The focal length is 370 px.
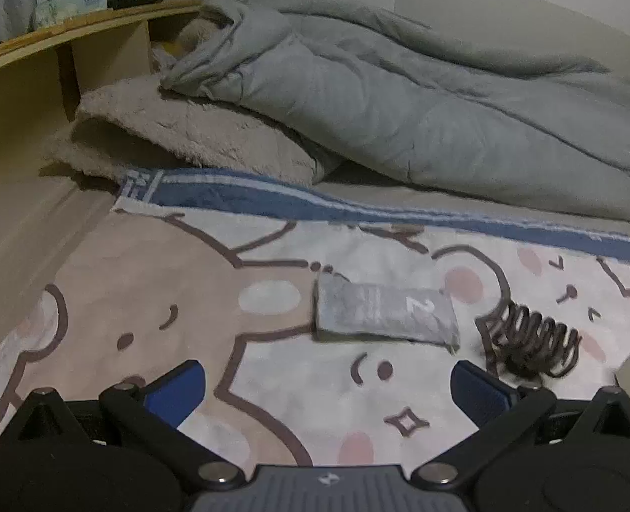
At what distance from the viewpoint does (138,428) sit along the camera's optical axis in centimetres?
7.1

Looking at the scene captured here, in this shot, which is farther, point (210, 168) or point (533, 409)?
point (210, 168)

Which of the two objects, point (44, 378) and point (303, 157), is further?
point (303, 157)

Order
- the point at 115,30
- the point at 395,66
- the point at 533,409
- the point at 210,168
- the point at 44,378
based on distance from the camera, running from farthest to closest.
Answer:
the point at 115,30 > the point at 395,66 > the point at 210,168 > the point at 44,378 > the point at 533,409

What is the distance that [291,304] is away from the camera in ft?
1.257

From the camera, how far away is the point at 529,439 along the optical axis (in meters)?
0.070

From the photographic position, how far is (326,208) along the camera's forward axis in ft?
1.660

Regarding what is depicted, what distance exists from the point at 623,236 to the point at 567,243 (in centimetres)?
18.1

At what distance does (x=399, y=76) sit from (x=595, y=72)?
0.653m

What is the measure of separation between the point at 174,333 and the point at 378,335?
20.1cm

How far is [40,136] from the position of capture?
680 mm

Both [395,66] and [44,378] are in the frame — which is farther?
[395,66]

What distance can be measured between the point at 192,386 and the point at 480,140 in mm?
591

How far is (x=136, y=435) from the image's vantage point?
0.070m

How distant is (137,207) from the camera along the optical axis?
0.478 m

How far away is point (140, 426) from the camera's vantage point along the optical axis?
7.2 centimetres

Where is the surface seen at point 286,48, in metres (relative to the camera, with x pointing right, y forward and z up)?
(-0.047, 0.525, 0.330)

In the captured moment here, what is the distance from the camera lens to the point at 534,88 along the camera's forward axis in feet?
2.093

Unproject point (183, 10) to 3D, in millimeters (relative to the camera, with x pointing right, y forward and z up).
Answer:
(-360, 811, 673)

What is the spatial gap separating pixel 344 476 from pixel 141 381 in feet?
0.975

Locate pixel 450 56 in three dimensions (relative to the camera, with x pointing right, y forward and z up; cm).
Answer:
(29.9, 71.4, 45.6)

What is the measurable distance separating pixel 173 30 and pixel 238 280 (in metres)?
0.934

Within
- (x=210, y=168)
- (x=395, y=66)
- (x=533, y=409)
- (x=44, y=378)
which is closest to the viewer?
(x=533, y=409)
